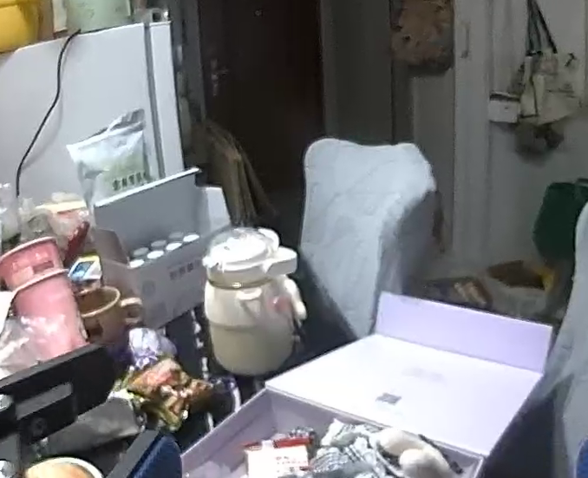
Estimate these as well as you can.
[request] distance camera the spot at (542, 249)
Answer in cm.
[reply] 211.4cm.
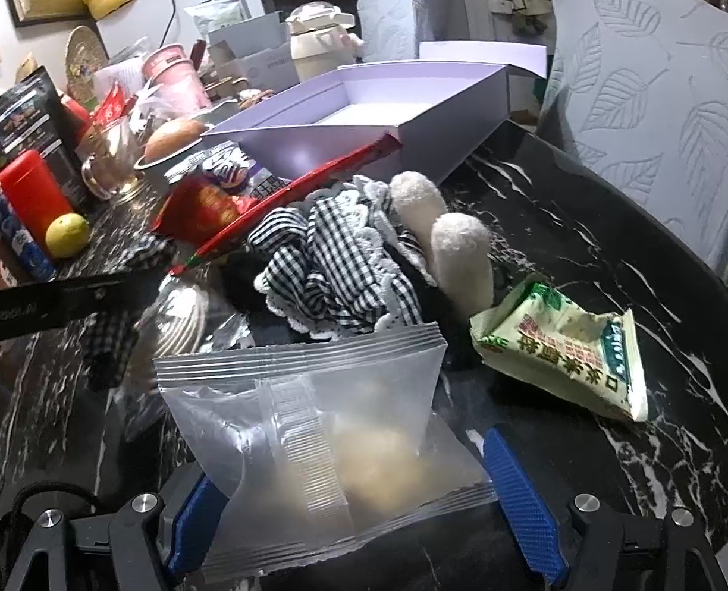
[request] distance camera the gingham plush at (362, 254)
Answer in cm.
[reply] 13.3cm.
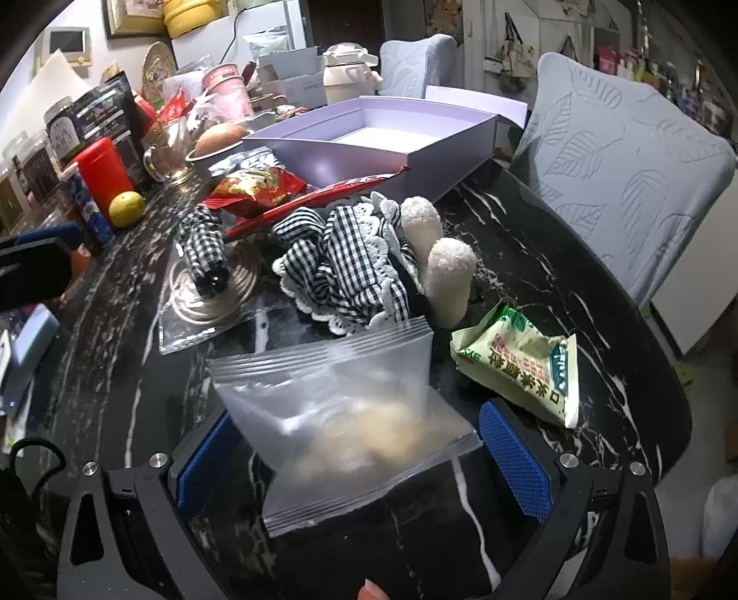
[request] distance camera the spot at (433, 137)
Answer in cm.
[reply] 33.6cm.
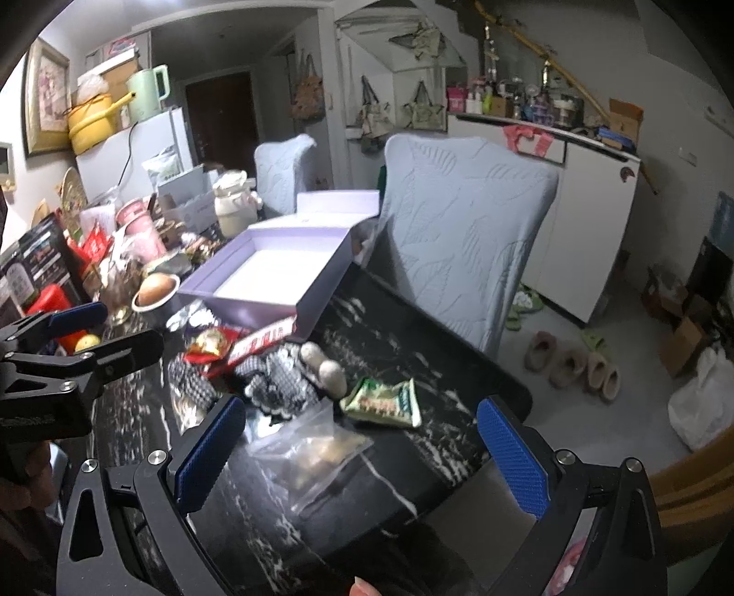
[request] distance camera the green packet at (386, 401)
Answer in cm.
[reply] 26.0cm.
